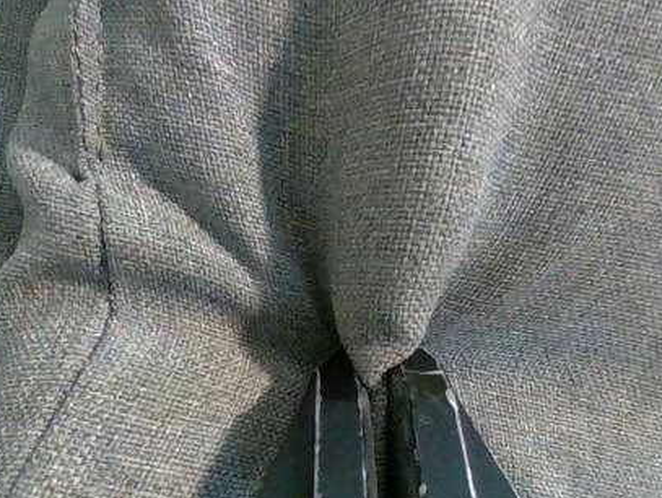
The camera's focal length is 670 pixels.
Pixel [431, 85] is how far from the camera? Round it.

approx. 8 cm

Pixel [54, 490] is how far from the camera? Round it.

approx. 7 cm

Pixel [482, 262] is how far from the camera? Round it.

approx. 10 cm

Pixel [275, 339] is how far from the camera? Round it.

approx. 10 cm

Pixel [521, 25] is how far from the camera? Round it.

approx. 8 cm

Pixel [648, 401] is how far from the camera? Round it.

approx. 11 cm

